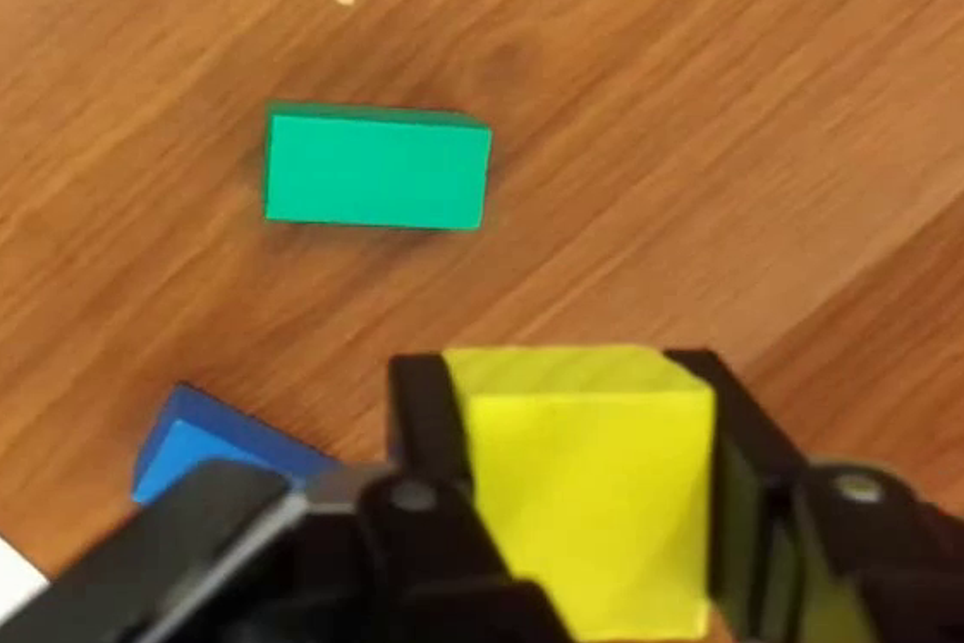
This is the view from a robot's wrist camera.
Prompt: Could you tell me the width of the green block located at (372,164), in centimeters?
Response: Best guess: 3.1cm.

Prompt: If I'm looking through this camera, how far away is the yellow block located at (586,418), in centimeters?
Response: Looks like 14.6cm.

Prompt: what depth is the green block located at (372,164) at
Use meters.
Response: I'd say 0.340m.

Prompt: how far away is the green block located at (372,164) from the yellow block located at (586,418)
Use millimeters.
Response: Looks like 202mm.

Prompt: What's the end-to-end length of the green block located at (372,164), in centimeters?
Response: Approximately 5.9cm.

